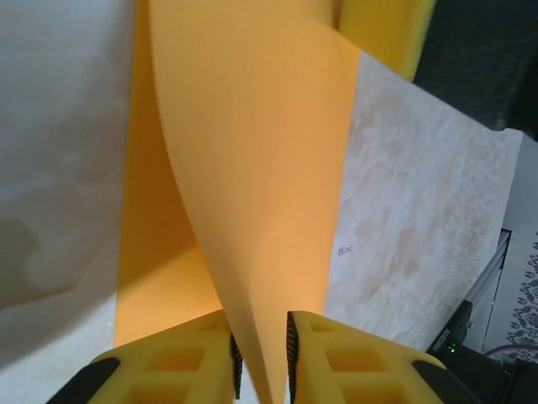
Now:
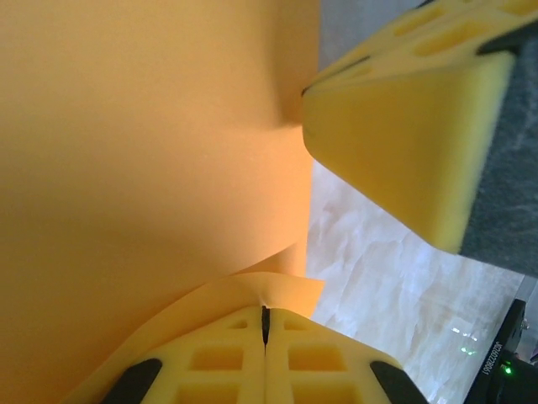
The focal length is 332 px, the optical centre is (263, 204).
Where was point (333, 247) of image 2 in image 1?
[359, 146]
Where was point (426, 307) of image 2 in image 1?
[403, 245]
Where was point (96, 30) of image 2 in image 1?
out of view
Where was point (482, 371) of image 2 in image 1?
[432, 348]
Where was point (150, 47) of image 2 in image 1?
out of view
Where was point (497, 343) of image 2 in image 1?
[446, 330]
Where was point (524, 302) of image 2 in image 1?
[471, 303]
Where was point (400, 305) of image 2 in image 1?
[387, 227]
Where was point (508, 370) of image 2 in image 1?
[452, 350]
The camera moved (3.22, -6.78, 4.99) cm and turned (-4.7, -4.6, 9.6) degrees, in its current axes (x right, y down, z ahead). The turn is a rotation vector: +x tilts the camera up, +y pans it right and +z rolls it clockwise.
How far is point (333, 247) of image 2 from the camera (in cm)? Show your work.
Match in image 1: (359, 146)
Lens distortion: small
With the camera's turn undone = (359, 146) rotated by (4.7, 4.6, -9.6) degrees = (377, 97)
Parallax in y = 97 − 247 = -150 px
Pixels from centre = 97 − 204 = -107 px
Depth = (focal length × move down − pixels from centre × move ahead) ÷ parallax = (332 × (-6.78) − (-107) × 4.99) ÷ (-150) = (-2250.96 − (-533.93)) ÷ (-150) = -1717.03 ÷ (-150) = 11.4 cm
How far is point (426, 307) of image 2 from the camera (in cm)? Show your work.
Match in image 1: (403, 245)
Lens distortion: small
With the camera's turn undone = (403, 245) rotated by (4.7, 4.6, -9.6) degrees = (438, 192)
Parallax in y = 192 − 307 = -115 px
Pixels from centre = 192 − 204 = -12 px
Depth = (focal length × move down − pixels from centre × move ahead) ÷ parallax = (332 × (-6.78) − (-12) × 4.99) ÷ (-115) = (-2250.96 − (-59.88)) ÷ (-115) = -2191.08 ÷ (-115) = 19.1 cm
